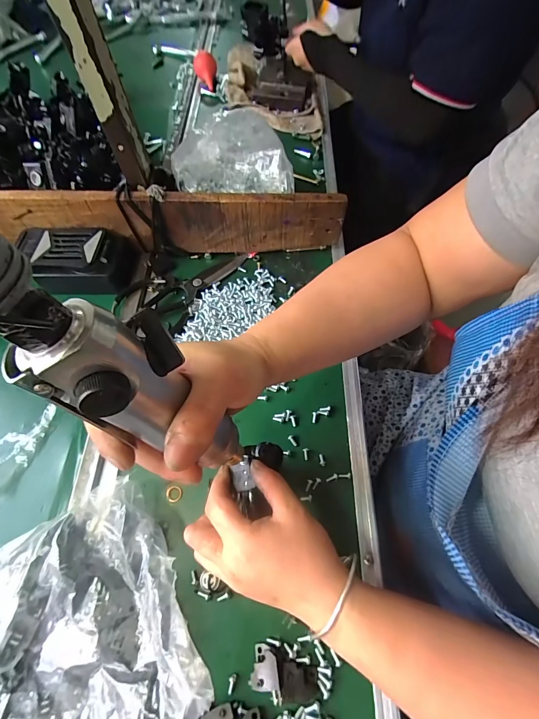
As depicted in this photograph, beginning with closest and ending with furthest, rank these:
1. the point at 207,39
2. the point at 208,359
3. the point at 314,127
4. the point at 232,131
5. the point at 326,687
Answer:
1. the point at 208,359
2. the point at 326,687
3. the point at 232,131
4. the point at 314,127
5. the point at 207,39

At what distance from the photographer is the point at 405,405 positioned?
445mm

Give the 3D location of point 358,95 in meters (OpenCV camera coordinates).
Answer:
(0.175, -0.517, 0.651)

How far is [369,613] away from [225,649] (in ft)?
0.492

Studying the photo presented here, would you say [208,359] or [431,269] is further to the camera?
[431,269]

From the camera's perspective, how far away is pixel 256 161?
1.408 ft

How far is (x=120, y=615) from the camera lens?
27.1 cm

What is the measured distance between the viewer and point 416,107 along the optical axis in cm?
58.4

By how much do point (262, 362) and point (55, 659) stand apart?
285 mm

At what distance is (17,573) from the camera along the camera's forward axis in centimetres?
27.7

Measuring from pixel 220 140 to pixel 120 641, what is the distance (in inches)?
21.37

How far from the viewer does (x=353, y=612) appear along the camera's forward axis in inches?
8.57

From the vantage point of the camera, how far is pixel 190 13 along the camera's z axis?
3.424ft

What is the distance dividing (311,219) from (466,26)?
37.2cm

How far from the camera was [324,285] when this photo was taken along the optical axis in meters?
0.270

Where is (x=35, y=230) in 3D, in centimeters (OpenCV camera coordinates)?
(-32.3, -17.8, 45.9)

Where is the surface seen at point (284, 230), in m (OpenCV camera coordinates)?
(0.020, -0.175, 0.450)

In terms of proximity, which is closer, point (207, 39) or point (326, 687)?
point (326, 687)

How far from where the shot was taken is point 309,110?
69.3 cm

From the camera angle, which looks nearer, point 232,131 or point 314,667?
point 314,667

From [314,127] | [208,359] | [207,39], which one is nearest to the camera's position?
[208,359]

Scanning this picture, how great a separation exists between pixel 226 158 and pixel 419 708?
55.3 centimetres

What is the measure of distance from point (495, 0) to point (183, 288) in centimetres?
56.3
